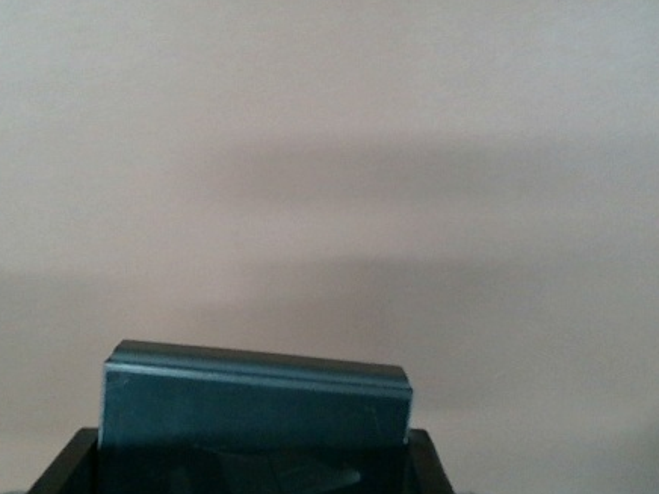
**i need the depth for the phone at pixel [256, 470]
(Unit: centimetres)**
14.2 centimetres.

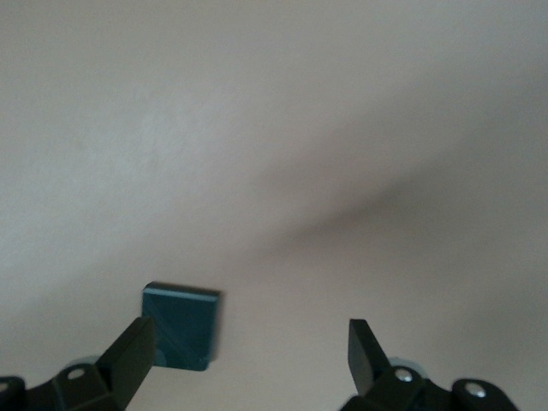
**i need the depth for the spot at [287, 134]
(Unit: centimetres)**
30.5 centimetres.

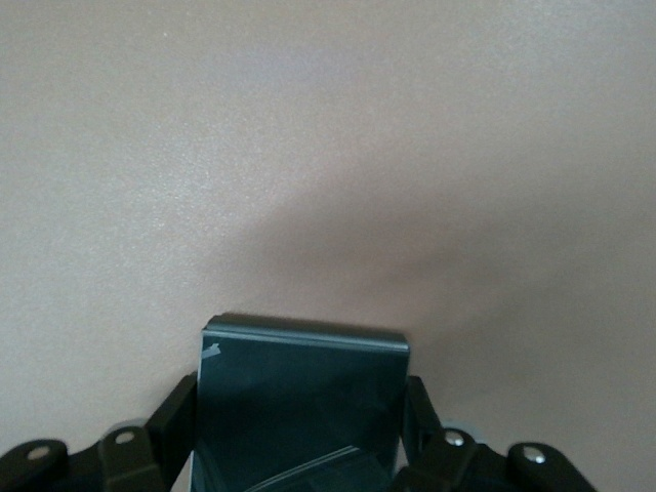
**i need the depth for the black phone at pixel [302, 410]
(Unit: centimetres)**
13.8 centimetres.

